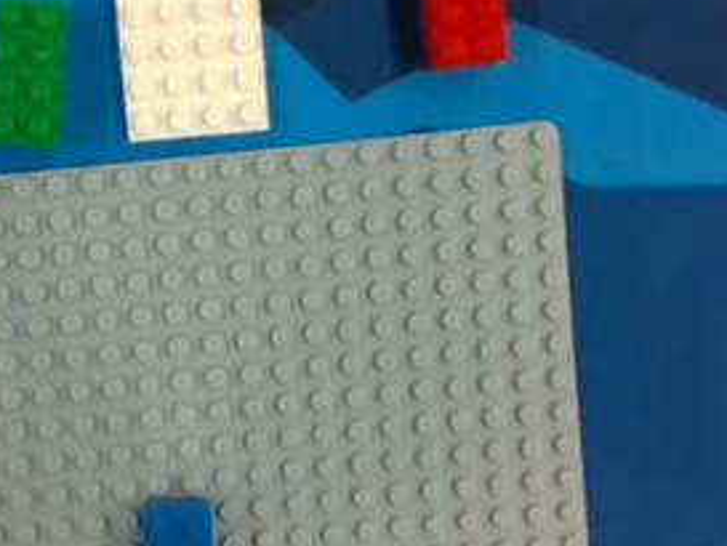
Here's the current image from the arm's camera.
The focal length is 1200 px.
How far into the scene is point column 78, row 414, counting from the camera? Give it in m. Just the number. 0.274
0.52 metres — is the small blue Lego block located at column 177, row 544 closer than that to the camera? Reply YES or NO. YES
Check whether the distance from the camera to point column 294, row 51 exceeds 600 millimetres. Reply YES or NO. NO
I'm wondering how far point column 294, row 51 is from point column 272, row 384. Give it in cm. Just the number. 7.7
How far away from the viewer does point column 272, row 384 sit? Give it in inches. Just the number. 11.1
